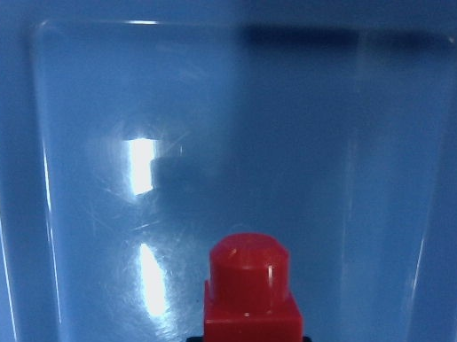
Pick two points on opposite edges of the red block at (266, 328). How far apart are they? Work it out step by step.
Physical size ≈ 3.0 cm
Edge pixels: (204, 328), (302, 328)
Size in the image = 302 − 204 = 98 px
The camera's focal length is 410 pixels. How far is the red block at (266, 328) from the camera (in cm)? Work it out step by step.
Distance = focal length × physical size ÷ size in the image = 410 × 3.0 ÷ 98 = 12.6 cm
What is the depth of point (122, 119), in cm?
20.1
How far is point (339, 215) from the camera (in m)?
0.220
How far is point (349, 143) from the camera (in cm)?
20.8
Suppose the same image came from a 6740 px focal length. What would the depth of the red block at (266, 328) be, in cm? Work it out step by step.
Distance = focal length × physical size ÷ size in the image = 6740 × 3.0 ÷ 98 = 206.3 cm
